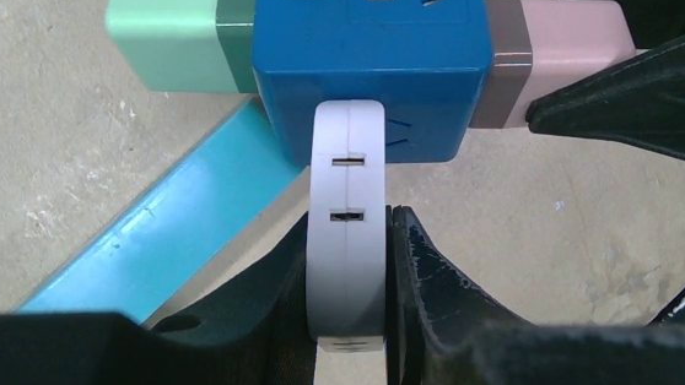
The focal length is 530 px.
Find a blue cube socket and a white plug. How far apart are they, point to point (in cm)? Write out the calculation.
Blue cube socket: pixel (381, 39), depth ≈ 13.0 cm
White plug: pixel (349, 144), depth ≈ 11.8 cm
Offset in the image plane ≈ 2.6 cm
Depth offset = 13.0 − 11.8 = 1.2 cm
Total distance = √(offset in the image plane² + depth offset²) = √(2.6² + 1.2²) = 2.9 cm
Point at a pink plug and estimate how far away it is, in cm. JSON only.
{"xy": [561, 37], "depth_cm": 14.8}
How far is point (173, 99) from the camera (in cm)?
21.5
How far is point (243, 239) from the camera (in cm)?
23.0
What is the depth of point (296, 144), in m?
0.151
